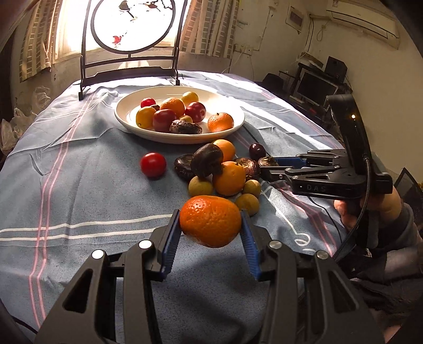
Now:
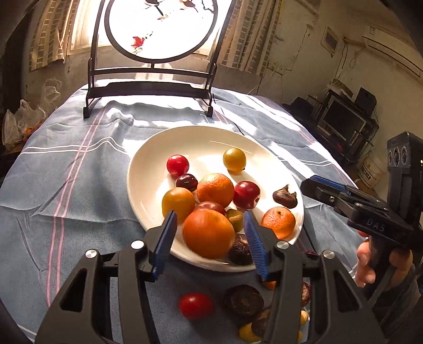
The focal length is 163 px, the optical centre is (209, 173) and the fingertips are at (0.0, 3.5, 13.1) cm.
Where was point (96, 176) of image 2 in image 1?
[92, 119]
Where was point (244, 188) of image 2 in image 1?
[192, 105]
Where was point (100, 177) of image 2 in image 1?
[95, 118]
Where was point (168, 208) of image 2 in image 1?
[139, 116]
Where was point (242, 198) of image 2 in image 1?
[191, 111]
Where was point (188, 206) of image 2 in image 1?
[151, 114]
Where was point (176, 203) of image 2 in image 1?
[144, 114]
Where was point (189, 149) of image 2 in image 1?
[158, 100]
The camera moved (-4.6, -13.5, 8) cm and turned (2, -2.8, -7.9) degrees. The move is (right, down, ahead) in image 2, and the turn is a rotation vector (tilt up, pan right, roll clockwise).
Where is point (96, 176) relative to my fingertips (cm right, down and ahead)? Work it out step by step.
Match in image 1: (92, 119)
Lens distortion: too large to triangulate
Depth by eye ≈ 18.7 cm
Right of the camera ≈ -15.9 cm
Down from the camera ≈ 0.4 cm
Offset = (right, down, depth) - fingertips = (-15.9, 0.4, 18.7) - (0.0, 3.5, 13.1) = (-15.9, -3.1, 5.6) cm
Would the fingertips close on that exact spot? no
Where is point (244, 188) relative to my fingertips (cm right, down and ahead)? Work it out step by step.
Match in image 1: (192, 105)
Lens distortion: too large to triangulate
Depth by eye ≈ 20.1 cm
Right of the camera = (x - centre x) × depth / focal length = (244 - 209) × 20.1 / 163 = 4.3 cm
Down from the camera = (y - centre y) × depth / focal length = (188 - 173) × 20.1 / 163 = 1.8 cm
Offset = (right, down, depth) - fingertips = (4.3, 1.8, 20.1) - (0.0, 3.5, 13.1) = (4.3, -1.7, 7.0) cm
Would the fingertips close on that exact spot? no
